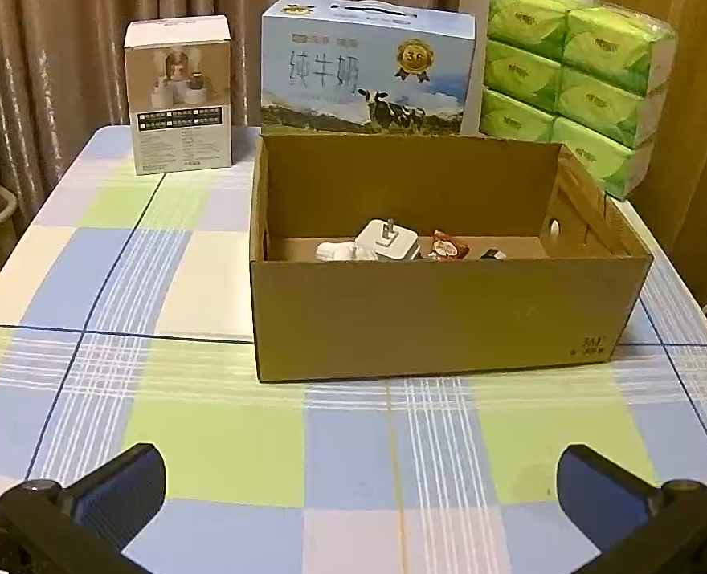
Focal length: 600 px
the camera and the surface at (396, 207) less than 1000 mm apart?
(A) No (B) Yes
(B) Yes
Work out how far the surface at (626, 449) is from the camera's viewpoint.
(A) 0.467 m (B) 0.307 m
(A) 0.467 m
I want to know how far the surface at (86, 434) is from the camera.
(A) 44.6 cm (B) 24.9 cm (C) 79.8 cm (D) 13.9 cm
(A) 44.6 cm
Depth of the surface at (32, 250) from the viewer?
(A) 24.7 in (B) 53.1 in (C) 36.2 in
(A) 24.7 in
